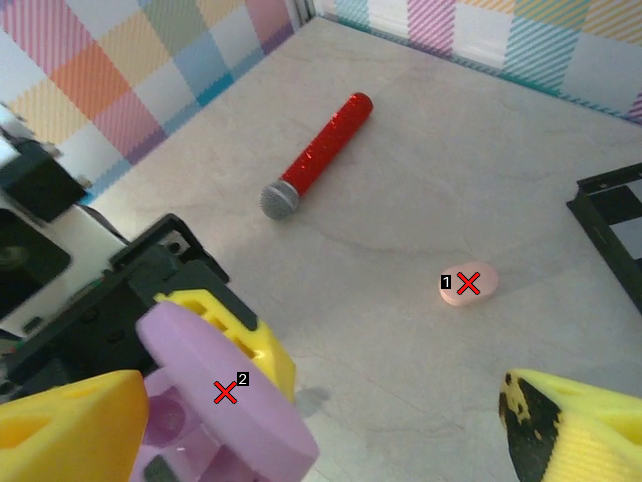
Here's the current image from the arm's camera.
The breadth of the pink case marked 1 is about 0.042 meters.
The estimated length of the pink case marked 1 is 0.061 meters.
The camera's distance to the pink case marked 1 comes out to 0.408 meters.
